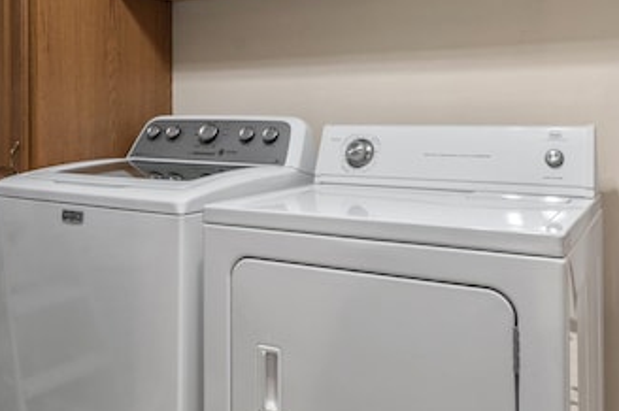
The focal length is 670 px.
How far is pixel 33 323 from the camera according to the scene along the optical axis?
5.88ft

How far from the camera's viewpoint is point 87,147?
2215 millimetres

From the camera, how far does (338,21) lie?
222cm

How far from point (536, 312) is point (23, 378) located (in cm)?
136

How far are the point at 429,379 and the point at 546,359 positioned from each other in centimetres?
22

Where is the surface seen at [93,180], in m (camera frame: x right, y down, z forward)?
(-0.57, -0.07, 1.76)

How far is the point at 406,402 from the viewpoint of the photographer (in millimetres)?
1293

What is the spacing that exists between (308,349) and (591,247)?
2.19 feet

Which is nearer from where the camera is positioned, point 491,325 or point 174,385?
point 491,325

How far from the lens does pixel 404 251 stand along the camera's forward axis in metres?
1.27

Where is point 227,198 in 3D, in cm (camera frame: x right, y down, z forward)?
(-20, -2, 167)

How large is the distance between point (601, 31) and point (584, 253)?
30.5 inches

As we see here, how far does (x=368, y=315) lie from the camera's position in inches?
51.7

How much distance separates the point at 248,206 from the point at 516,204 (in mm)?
603

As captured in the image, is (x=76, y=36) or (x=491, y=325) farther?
(x=76, y=36)

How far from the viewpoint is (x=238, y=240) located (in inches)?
57.9

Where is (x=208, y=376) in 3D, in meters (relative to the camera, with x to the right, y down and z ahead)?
(-0.23, 0.38, 1.54)

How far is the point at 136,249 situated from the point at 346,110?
95cm

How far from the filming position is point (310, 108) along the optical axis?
2.30 meters

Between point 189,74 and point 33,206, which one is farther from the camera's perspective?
point 189,74

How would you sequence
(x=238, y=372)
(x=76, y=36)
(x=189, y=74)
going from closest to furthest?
1. (x=238, y=372)
2. (x=76, y=36)
3. (x=189, y=74)

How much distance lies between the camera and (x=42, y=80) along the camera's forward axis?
6.60 ft

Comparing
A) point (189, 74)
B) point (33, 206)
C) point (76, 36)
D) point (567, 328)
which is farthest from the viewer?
point (189, 74)
